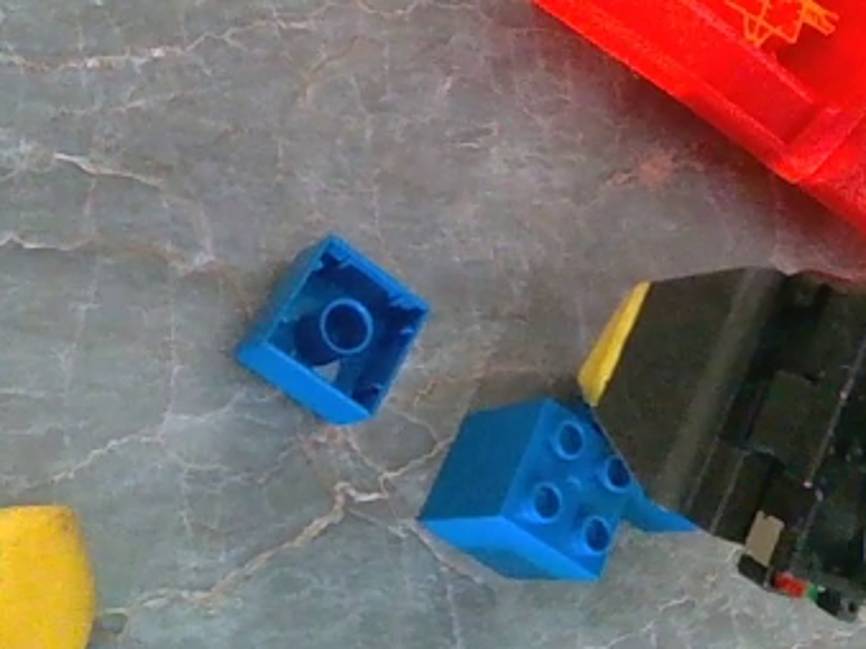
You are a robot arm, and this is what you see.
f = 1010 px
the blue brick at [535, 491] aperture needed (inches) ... 1.8
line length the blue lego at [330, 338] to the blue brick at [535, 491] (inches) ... 2.4
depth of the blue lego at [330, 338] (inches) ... 9.5
